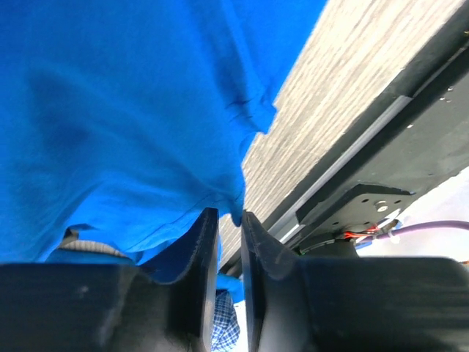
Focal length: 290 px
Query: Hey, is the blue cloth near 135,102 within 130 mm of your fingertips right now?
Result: yes
